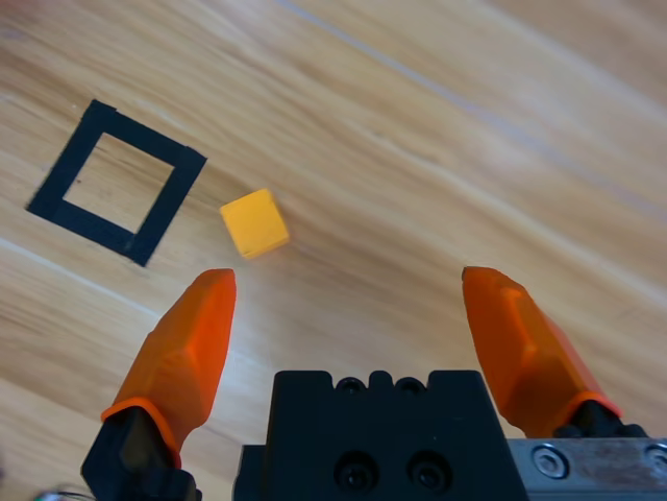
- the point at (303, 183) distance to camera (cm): 35
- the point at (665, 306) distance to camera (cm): 39
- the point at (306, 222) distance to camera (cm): 34
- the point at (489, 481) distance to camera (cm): 6
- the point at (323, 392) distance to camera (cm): 8
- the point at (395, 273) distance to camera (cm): 35
